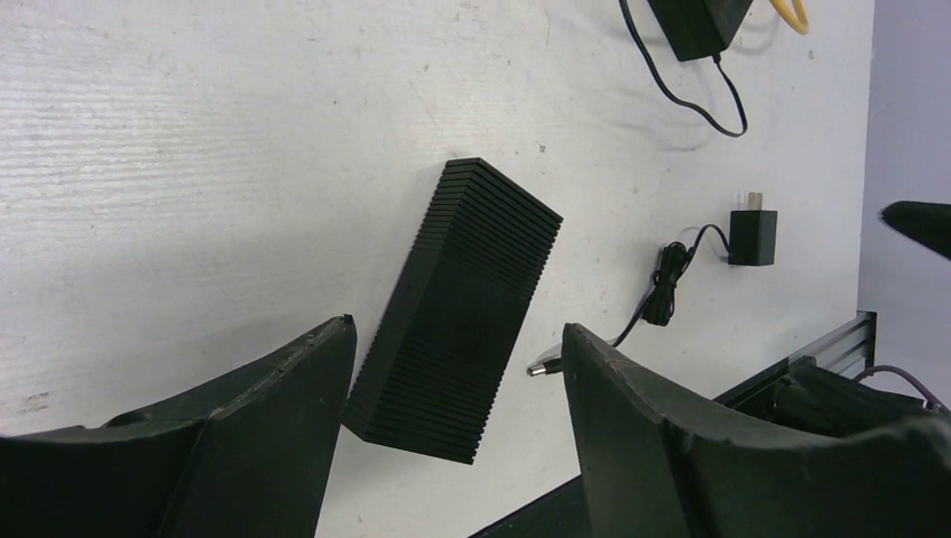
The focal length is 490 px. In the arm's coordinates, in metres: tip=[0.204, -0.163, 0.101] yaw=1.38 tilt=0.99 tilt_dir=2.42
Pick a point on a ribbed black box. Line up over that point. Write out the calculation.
Ribbed black box: pixel (446, 333)
Going straight down, the gripper lands at: (340, 297)
Error right in the image ~ 0.041 m
Error up in the image ~ -0.018 m
Image right, in the arm's axes = (cos(yaw), sin(yaw)) = (cos(1.38), sin(1.38)) = (0.190, 0.982)
Image up, in the arm's axes = (-sin(yaw), cos(yaw)) = (-0.982, 0.190)
Move = error right * image right + error up * image up = 0.041 * (0.190, 0.982) + (-0.018) * (-0.982, 0.190) = (0.025, 0.037) m
New position = tip + move = (0.204, -0.163) + (0.025, 0.037) = (0.229, -0.126) m
Distance to move = sqrt(0.025**2 + 0.037**2) = 0.045 m
Lined up before moving (within 0.02 m)? 0.045 >= 0.02, so no
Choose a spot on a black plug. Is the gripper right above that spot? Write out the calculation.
Black plug: pixel (754, 221)
Going straight down, the gripper lands at: (340, 297)
Error right in the image ~ 0.357 m
Error up in the image ~ 0.041 m
Image right, in the arm's axes = (cos(yaw), sin(yaw)) = (cos(1.38), sin(1.38)) = (0.190, 0.982)
Image up, in the arm's axes = (-sin(yaw), cos(yaw)) = (-0.982, 0.190)
Move = error right * image right + error up * image up = 0.357 * (0.190, 0.982) + 0.041 * (-0.982, 0.190) = (0.028, 0.358) m
New position = tip + move = (0.204, -0.163) + (0.028, 0.358) = (0.232, 0.195) m
Distance to move = sqrt(0.028**2 + 0.358**2) = 0.359 m
Lined up (within 0.02 m)? 0.359 >= 0.02, so no
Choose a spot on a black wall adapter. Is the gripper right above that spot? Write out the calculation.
Black wall adapter: pixel (698, 21)
Going straight down, the gripper lands at: (340, 297)
Error right in the image ~ 0.238 m
Error up in the image ~ 0.172 m
Image right, in the arm's axes = (cos(yaw), sin(yaw)) = (cos(1.38), sin(1.38)) = (0.190, 0.982)
Image up, in the arm's axes = (-sin(yaw), cos(yaw)) = (-0.982, 0.190)
Move = error right * image right + error up * image up = 0.238 * (0.190, 0.982) + 0.172 * (-0.982, 0.190) = (-0.124, 0.266) m
New position = tip + move = (0.204, -0.163) + (-0.124, 0.266) = (0.080, 0.103) m
Distance to move = sqrt((-0.124)**2 + 0.266**2) = 0.293 m
Lined up (within 0.02 m)? 0.293 >= 0.02, so no
